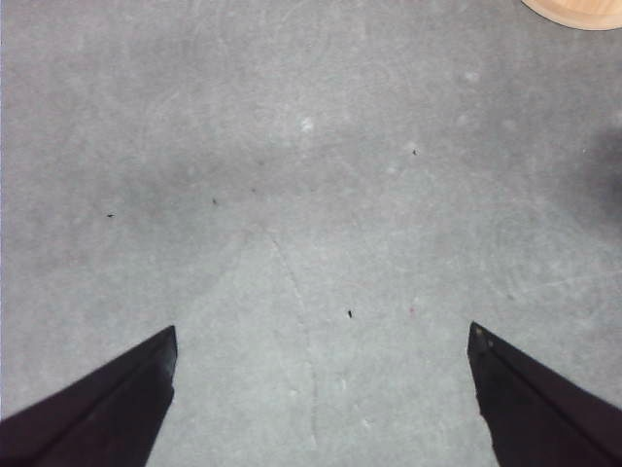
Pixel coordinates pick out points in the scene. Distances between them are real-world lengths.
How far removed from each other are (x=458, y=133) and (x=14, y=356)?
1.141 feet

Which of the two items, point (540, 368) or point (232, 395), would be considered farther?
point (232, 395)

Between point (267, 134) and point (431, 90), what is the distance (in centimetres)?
12.4

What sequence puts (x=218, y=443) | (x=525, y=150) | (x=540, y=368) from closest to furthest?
1. (x=540, y=368)
2. (x=218, y=443)
3. (x=525, y=150)

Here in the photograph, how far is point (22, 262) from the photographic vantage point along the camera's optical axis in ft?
1.012

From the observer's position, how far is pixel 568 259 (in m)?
0.317

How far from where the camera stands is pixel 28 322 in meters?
0.305

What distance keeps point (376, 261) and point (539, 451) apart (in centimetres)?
22.4

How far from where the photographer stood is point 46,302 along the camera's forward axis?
0.306 metres

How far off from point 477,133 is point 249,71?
17.2cm

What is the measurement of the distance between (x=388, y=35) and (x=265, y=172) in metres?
0.136

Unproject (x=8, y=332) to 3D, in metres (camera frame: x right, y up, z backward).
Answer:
(-0.217, -0.068, -0.304)

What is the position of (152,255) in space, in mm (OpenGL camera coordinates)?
(-120, -16, -311)

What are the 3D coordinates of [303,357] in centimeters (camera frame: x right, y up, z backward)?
(-1.4, -8.7, -30.7)

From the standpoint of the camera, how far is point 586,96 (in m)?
0.326

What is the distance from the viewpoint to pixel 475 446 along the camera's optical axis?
0.998 ft

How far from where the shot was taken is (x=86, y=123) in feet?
1.040

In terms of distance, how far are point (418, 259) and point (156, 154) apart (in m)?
0.201

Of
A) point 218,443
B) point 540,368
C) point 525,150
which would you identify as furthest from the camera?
point 525,150

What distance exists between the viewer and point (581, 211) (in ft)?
1.048

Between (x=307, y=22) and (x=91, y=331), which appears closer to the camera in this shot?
(x=91, y=331)

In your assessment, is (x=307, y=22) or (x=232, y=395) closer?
(x=232, y=395)

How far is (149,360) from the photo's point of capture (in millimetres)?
106
